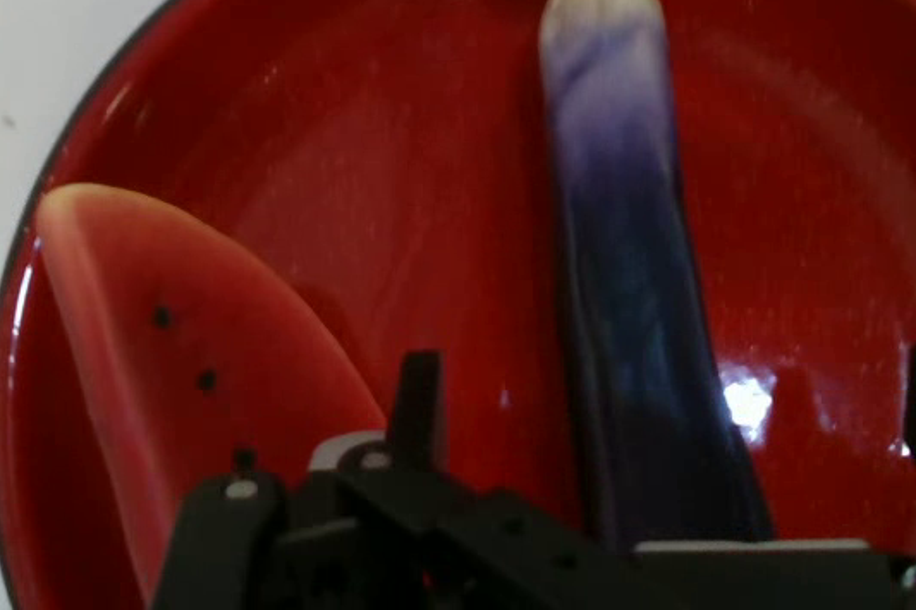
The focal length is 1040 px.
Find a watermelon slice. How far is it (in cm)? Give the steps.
Pixel: (208, 368)
Opposite edges: (43, 201), (233, 458)
Size in the image = sqrt((233 - 43)^2 + (458 - 201)^2) = 320 px
Physical size ≈ 6.0 cm
Distance = focal length * physical size / size in the image = 1040 * 6.0 / 320 = 19.5 cm
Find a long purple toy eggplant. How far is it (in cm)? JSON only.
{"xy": [667, 464], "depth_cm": 21.2}
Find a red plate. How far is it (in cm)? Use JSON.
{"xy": [330, 98], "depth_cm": 27.0}
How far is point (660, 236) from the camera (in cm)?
22.4
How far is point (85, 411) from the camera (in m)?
0.242
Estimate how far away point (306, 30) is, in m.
0.267
